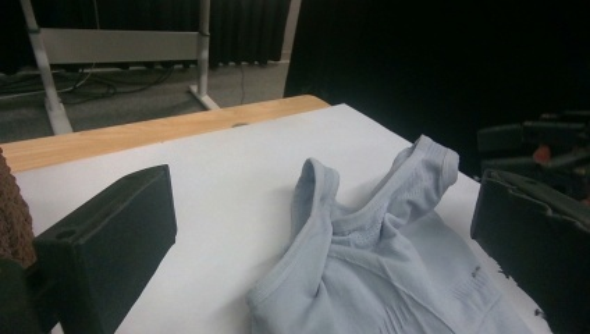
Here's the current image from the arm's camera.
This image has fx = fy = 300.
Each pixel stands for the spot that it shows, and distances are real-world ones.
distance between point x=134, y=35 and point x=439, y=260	66 inches
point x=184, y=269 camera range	11 inches
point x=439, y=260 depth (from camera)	13 inches
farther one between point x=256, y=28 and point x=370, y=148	point x=256, y=28
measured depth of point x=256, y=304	9 inches
